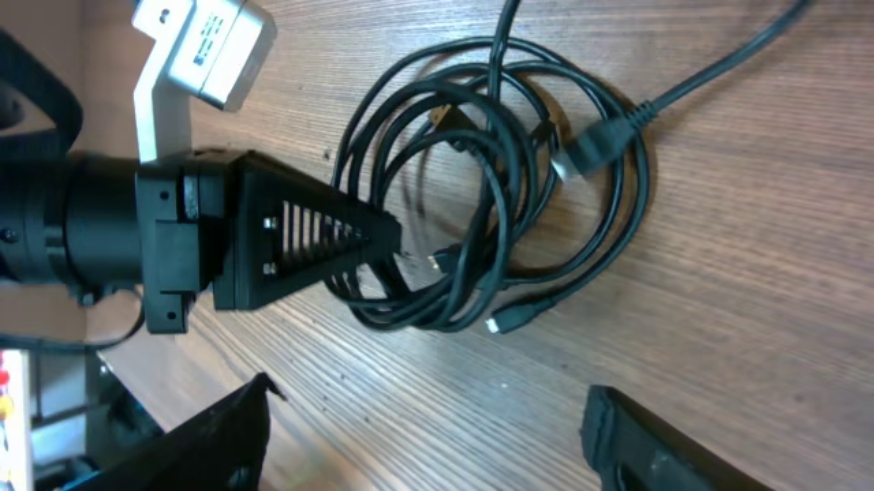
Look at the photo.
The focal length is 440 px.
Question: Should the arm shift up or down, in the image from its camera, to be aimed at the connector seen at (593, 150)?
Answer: Up.

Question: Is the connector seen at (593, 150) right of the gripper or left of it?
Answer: Right.

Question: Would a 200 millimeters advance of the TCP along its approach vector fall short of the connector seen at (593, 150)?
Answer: No.

